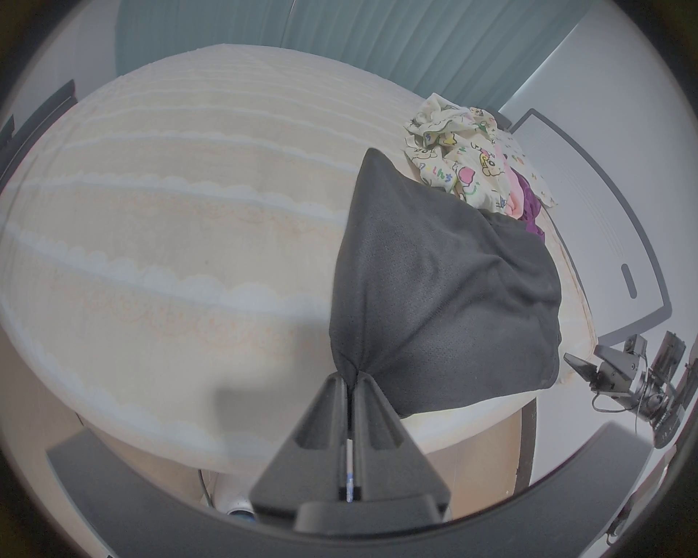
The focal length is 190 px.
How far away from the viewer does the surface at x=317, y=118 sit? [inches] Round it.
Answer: 8
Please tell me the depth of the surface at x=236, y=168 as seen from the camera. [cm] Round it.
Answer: 13
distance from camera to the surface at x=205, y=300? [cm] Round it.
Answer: 8
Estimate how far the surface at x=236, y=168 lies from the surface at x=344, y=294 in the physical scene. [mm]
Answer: 133
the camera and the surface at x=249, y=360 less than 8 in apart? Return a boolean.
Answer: true
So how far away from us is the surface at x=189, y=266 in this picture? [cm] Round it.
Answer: 9
